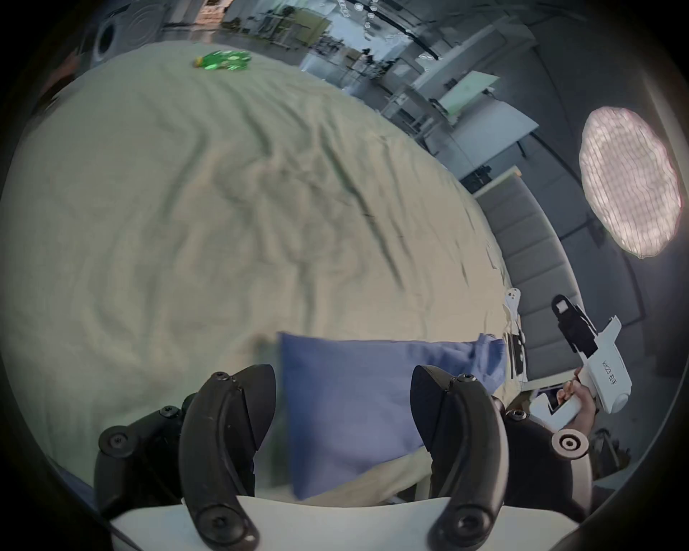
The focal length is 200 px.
The spot at (441, 150) is at a depth of 2859 millimetres.
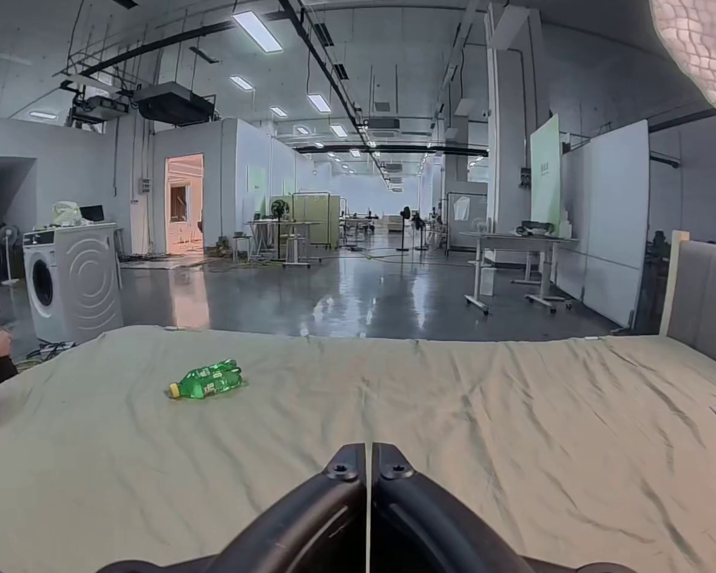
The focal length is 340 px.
The spot at (229, 444) is at a depth of 497 millimetres.
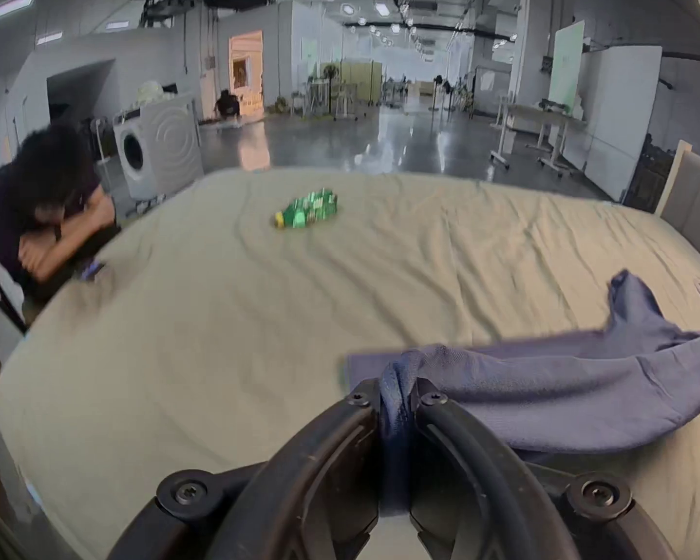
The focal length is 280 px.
The spot at (235, 75) is at a depth of 5494 millimetres.
